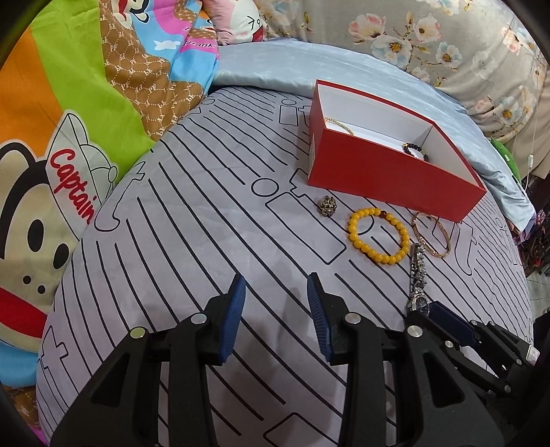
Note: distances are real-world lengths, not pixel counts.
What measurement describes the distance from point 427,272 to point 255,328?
6.61 inches

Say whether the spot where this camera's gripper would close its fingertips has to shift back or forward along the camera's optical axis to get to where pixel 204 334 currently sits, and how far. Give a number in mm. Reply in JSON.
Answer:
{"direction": "back", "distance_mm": 61}

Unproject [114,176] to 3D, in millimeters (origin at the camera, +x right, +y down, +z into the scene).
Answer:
(-180, -53, 183)

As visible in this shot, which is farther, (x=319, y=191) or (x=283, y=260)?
(x=319, y=191)

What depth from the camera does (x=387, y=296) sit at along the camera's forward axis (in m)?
0.148

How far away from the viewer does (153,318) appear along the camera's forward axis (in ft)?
0.386

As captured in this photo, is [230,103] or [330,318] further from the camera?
[230,103]

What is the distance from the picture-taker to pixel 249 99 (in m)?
0.329

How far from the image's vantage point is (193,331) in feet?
0.219

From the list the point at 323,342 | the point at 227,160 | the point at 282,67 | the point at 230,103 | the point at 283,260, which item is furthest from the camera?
the point at 282,67

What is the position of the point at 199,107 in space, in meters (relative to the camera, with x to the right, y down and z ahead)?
(-0.127, -0.195, 0.300)

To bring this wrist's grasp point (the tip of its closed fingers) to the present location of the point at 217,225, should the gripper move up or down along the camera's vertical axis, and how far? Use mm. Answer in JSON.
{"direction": "up", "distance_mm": 33}

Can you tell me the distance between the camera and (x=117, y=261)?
0.135m

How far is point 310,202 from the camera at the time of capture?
0.643 ft

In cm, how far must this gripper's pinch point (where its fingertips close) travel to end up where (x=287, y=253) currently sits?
3.5

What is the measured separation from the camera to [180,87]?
311mm

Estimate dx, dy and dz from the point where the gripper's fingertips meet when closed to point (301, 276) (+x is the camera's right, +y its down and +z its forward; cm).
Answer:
(2.0, 0.4, 2.2)

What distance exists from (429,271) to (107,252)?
0.297m

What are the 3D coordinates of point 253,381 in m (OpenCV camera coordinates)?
(-0.014, 0.099, 0.105)

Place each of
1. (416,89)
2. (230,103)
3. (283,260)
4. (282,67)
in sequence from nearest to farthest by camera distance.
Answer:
1. (283,260)
2. (230,103)
3. (282,67)
4. (416,89)

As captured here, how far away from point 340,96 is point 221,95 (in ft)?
0.693

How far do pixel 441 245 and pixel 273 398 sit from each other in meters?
0.225

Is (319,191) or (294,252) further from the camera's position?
(319,191)

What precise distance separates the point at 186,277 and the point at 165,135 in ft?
0.689

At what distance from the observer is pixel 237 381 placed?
103 mm

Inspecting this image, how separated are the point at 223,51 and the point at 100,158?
0.588 m

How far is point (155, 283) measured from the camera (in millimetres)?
132
